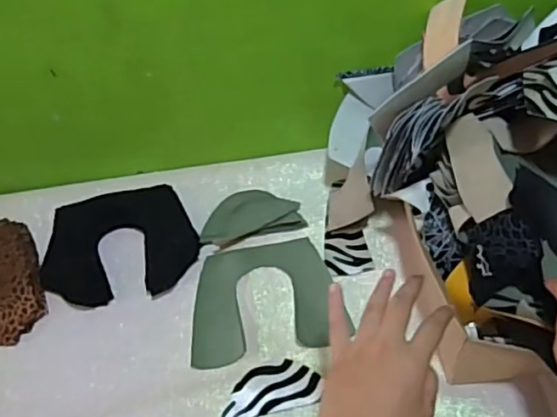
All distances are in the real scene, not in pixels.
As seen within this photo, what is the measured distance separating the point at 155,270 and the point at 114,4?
272 millimetres

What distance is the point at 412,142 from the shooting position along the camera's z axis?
0.518 meters

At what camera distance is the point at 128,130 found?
68.1 centimetres

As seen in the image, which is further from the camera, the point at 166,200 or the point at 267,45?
the point at 166,200

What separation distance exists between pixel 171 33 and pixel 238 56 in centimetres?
6.9

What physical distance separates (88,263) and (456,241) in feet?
1.275

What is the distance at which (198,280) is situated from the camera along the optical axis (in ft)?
2.158

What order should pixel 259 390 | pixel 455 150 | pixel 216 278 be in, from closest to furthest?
pixel 455 150 → pixel 259 390 → pixel 216 278

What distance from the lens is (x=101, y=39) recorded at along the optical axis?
0.580 metres

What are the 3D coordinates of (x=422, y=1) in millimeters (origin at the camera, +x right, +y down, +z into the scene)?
(140, -201, 578)

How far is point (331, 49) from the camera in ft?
2.018

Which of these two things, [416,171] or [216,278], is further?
[216,278]

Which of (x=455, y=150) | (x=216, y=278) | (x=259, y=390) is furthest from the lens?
(x=216, y=278)

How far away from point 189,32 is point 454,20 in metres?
0.249

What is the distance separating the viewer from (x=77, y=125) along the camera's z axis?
2.189 ft

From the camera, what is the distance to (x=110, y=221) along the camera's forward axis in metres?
0.689

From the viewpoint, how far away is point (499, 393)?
56.2 cm

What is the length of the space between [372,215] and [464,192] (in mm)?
175

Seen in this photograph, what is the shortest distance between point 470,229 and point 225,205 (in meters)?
0.288

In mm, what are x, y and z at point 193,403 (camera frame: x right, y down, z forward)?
(-81, 187, 590)

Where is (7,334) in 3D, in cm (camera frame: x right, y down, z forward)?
(-27.5, 12.8, 64.3)

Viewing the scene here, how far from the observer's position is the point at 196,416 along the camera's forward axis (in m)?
0.584

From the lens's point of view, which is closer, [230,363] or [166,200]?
[230,363]
